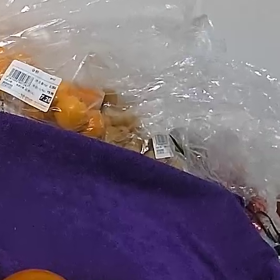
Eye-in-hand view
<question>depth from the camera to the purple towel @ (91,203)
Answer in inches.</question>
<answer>About 9.5 inches.</answer>
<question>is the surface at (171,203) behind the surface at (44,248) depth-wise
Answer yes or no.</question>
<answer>Yes.</answer>
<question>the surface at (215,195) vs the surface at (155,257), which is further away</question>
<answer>The surface at (215,195).</answer>
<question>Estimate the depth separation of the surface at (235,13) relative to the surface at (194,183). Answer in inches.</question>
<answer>About 4.5 inches.</answer>
